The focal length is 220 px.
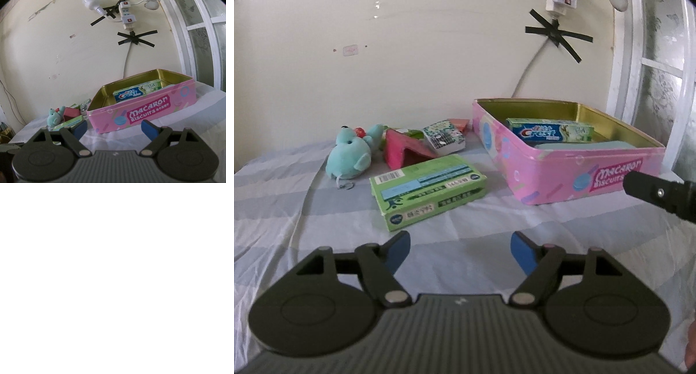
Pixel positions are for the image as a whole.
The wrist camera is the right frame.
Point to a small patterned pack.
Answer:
(444, 138)

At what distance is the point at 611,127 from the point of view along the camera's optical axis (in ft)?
1.303

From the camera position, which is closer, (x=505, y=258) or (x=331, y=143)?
(x=505, y=258)

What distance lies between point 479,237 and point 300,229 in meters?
0.223

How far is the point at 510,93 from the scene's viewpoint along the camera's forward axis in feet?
1.672

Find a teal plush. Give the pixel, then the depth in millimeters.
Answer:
(349, 155), 284 millimeters

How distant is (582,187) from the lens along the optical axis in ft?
0.809

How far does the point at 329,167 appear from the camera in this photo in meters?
0.290

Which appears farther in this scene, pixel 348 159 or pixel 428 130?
pixel 428 130

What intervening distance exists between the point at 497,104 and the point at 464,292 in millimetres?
431

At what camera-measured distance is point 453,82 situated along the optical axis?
0.470 metres

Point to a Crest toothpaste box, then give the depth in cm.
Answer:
[553, 131], 40.4 cm

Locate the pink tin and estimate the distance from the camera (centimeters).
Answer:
[574, 172], 23.0 centimeters

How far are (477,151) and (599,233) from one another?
0.244m

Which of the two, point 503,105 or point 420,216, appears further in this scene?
point 503,105

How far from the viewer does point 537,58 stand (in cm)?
46.2

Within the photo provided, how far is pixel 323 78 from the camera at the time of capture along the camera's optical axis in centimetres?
38.8

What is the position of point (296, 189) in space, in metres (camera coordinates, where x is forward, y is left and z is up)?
(0.289, 0.278, -0.002)

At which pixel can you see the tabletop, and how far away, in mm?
(277,201), 260 mm

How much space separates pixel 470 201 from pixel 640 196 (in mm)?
186

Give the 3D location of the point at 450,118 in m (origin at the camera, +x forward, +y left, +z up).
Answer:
(0.521, 0.026, 0.175)

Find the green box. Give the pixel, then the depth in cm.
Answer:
[428, 189], 23.4 cm

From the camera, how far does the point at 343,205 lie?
10.03 inches
